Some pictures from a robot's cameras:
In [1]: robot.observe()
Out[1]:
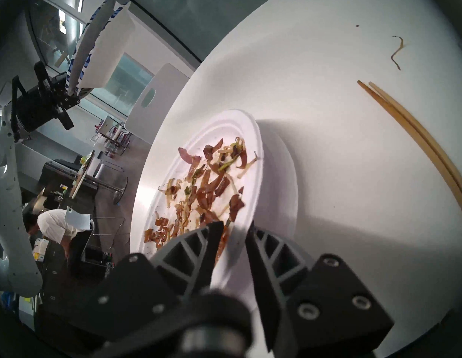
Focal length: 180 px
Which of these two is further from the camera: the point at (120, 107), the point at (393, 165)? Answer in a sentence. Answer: Looking at the point at (120, 107) and the point at (393, 165), the one further back is the point at (120, 107).
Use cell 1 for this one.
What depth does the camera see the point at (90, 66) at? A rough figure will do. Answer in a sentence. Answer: Looking through the camera, the point at (90, 66) is about 21 centimeters away.
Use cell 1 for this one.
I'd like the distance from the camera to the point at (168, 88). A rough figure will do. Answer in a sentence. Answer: The image puts the point at (168, 88) at a depth of 99 centimeters.
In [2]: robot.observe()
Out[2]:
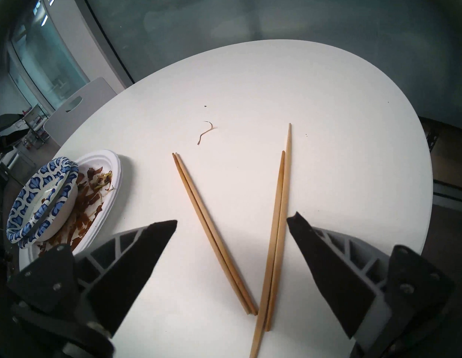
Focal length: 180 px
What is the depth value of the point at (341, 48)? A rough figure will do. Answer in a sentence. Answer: In this image, the depth of the point at (341, 48) is roughly 51 centimeters.
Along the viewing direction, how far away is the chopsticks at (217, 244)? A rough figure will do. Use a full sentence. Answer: The distance between the camera and the chopsticks at (217, 244) comes out to 18 centimeters.
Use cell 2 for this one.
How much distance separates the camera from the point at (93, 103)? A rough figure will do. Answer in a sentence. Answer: Relative to the camera, the point at (93, 103) sits at a depth of 94 centimeters.
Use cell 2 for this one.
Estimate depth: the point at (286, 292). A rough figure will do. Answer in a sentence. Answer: The camera is separated from the point at (286, 292) by 14 centimeters.
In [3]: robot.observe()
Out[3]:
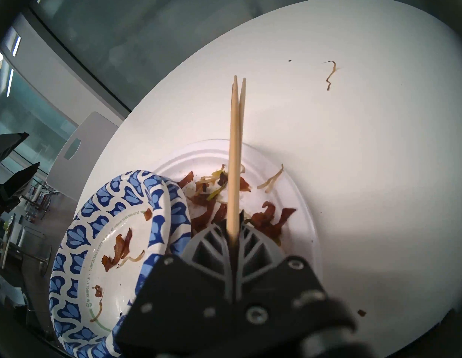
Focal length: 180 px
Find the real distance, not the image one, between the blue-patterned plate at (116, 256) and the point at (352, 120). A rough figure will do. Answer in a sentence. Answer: Taking depth into account, the blue-patterned plate at (116, 256) and the point at (352, 120) are 28 centimeters apart.
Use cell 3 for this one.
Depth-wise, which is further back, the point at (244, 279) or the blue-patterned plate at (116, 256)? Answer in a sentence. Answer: In terms of distance to the camera, between the point at (244, 279) and the blue-patterned plate at (116, 256) the larger belongs to the blue-patterned plate at (116, 256).
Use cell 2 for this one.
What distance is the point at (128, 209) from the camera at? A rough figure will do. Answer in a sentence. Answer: The distance between the lens and the point at (128, 209) is 25 centimeters.
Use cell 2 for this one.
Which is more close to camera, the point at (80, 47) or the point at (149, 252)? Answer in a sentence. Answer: Looking at the point at (80, 47) and the point at (149, 252), what sits nearer the lens is the point at (149, 252).
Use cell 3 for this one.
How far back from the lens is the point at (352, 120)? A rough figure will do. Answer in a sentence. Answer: The camera sees the point at (352, 120) at a depth of 16 centimeters.
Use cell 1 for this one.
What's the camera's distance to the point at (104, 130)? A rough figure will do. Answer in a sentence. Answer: The distance between the lens and the point at (104, 130) is 414 centimeters.
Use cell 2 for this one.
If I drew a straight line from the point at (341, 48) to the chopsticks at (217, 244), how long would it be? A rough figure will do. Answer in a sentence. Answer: distance from the point at (341, 48) to the chopsticks at (217, 244) is roughly 71 centimeters
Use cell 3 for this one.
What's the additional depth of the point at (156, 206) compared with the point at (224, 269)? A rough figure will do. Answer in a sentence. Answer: The depth of the point at (156, 206) exceeds that of the point at (224, 269) by 5 centimeters.
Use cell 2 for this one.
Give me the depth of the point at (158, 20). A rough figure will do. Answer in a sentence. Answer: The camera sees the point at (158, 20) at a depth of 72 centimeters.
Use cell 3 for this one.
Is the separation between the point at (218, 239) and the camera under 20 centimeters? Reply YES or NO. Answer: YES
